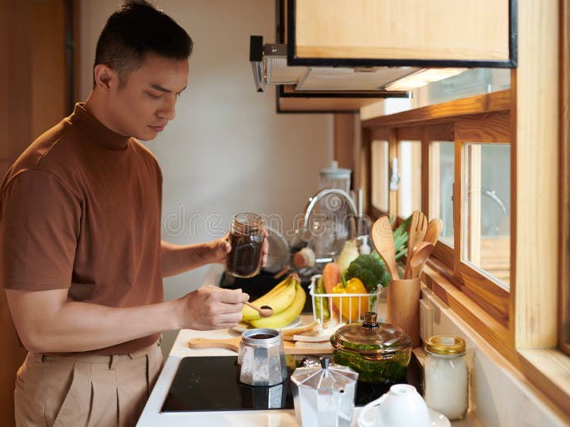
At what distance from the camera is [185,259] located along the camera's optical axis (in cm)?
209

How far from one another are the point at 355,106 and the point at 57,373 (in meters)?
1.81

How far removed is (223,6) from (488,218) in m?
2.52

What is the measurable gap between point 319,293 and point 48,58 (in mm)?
2250

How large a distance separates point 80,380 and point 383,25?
108 cm

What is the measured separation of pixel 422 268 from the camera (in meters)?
1.74

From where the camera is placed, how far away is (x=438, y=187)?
88.0 inches

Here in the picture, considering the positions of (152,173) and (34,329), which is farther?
(152,173)

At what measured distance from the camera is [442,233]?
2209mm

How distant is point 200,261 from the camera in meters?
2.07

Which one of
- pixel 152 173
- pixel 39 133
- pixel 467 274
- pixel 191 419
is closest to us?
pixel 191 419

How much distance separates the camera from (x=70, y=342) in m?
1.44

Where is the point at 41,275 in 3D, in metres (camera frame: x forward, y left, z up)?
(1.40, 0.51, -0.13)

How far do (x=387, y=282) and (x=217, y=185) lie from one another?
6.58ft

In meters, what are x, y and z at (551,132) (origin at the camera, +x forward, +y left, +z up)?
(1.13, -0.45, 0.14)

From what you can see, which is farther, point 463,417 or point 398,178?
point 398,178

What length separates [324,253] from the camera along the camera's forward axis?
2.70 metres

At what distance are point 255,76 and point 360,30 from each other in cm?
47

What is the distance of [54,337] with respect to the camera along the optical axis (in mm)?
1425

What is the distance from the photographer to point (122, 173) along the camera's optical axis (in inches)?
68.3

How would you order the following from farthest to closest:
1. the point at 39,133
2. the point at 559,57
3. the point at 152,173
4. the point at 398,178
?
1. the point at 39,133
2. the point at 398,178
3. the point at 152,173
4. the point at 559,57

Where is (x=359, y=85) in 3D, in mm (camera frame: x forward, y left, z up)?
(1825, -202, 349)
